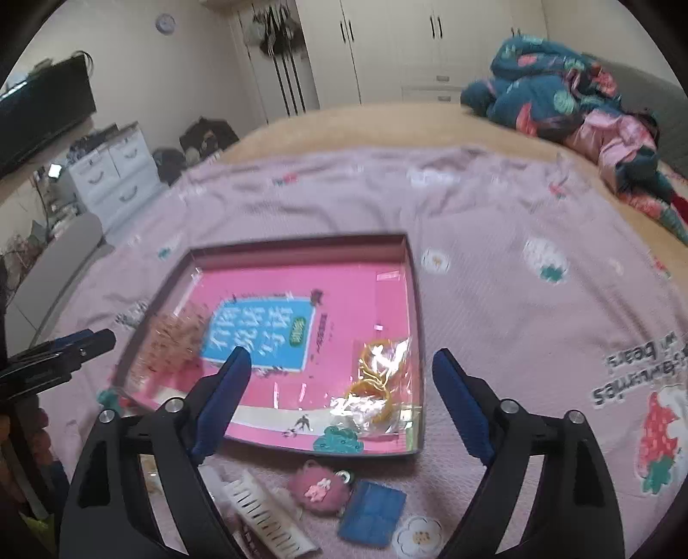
At what distance from the camera does the round pink plush hair accessory at pixel (316, 488) appear (cm)? Answer in a sentence. It's roughly 12.8 centimeters from the lens.
The surface at (222, 342) — depth (cm)? Tell me briefly. 25.7 centimeters.
Could you estimate how far the surface at (412, 427) is from the camera (cm)? Answer in a sentence. It's 17.0 centimeters away.
If you measured straight from the round pink plush hair accessory at pixel (316, 488) to the surface at (292, 207) with a ruler, what would you get (cm)? Tell me briefly. About 38.1 centimeters, straight-line.
I'm wondering how far the surface at (339, 66) is from the surface at (222, 342). Use cm. Tell me briefly. Close to 258.2 centimeters.
Quick sanity check: the surface at (292, 207) more than 68 centimeters out from the camera? (Y/N) N
What's the z-distance of the surface at (268, 500) from the camera (cm)? Tell me briefly. Maybe 12.2 centimeters.
